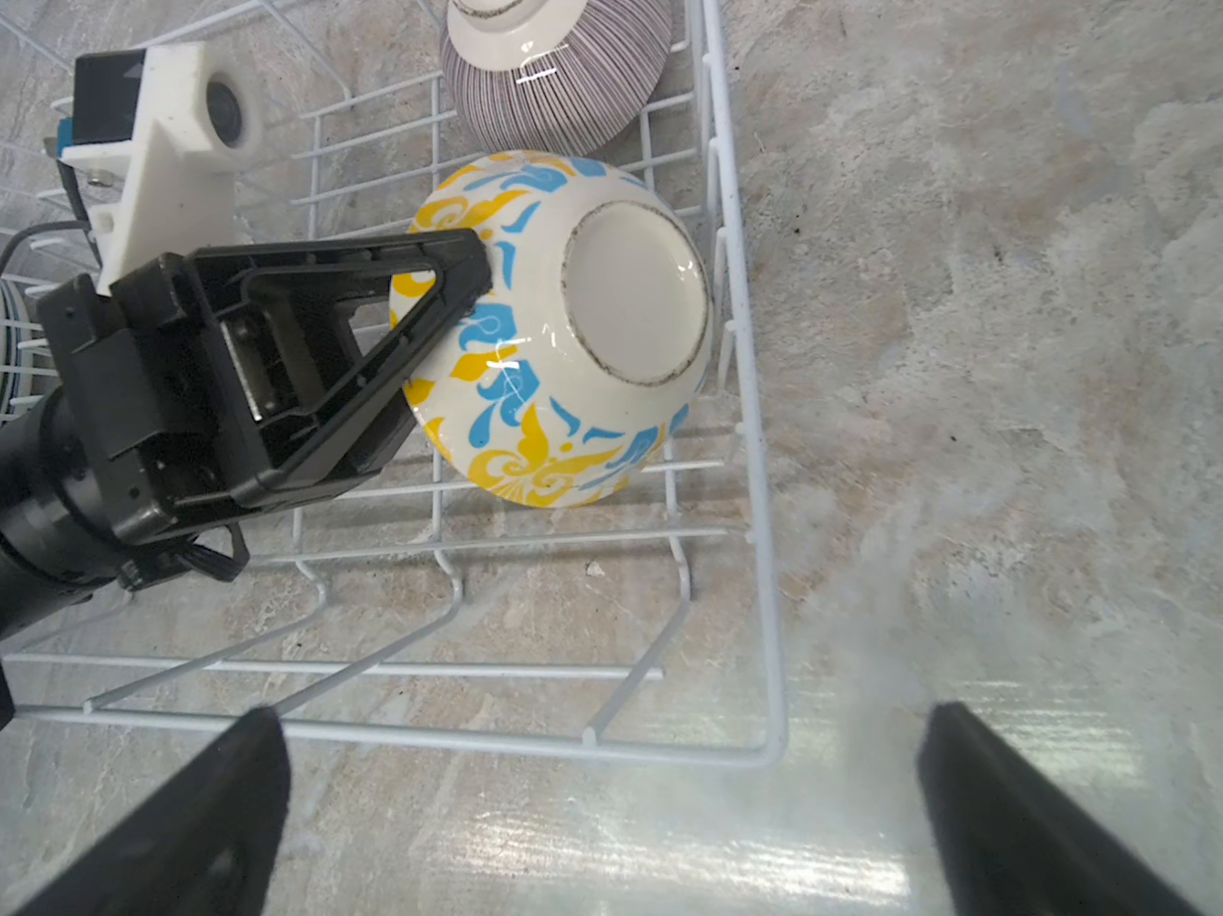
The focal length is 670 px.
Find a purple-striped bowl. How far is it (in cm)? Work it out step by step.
Pixel: (570, 53)
Edge pixels: (444, 23), (670, 44)
Apparent size = sqrt((670 - 444)^2 + (44 - 23)^2) = 227 px
Actual size ≈ 9.7 cm
Depth = focal length * actual size / apparent size = 670 * 9.7 / 227 = 28.6 cm
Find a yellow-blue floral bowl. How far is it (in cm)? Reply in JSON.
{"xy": [560, 344], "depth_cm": 19.9}
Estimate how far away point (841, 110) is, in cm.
29.8
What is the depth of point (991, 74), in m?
0.278
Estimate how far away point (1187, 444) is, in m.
0.232
